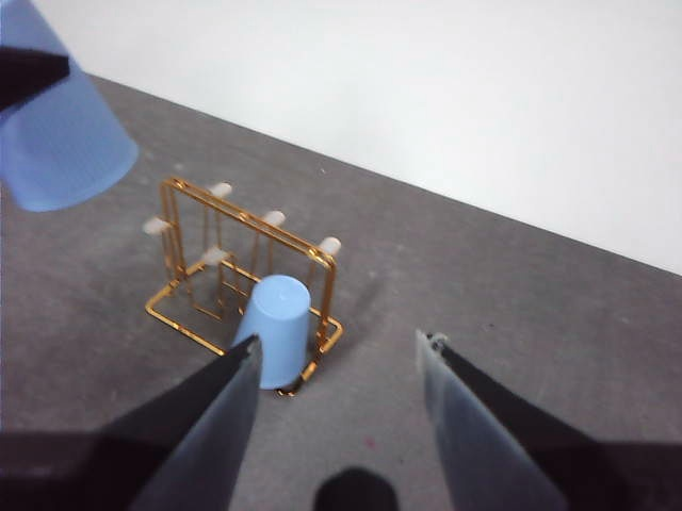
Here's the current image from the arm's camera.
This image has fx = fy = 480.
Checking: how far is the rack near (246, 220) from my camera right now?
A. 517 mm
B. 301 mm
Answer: A
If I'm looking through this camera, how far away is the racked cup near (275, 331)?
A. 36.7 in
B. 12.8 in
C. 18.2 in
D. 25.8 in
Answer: C
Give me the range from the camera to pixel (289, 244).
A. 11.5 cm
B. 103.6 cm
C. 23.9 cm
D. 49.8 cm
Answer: D
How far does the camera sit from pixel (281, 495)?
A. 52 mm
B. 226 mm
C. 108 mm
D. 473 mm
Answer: D
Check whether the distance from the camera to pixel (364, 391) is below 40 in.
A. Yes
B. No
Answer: A
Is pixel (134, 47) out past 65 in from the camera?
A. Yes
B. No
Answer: B
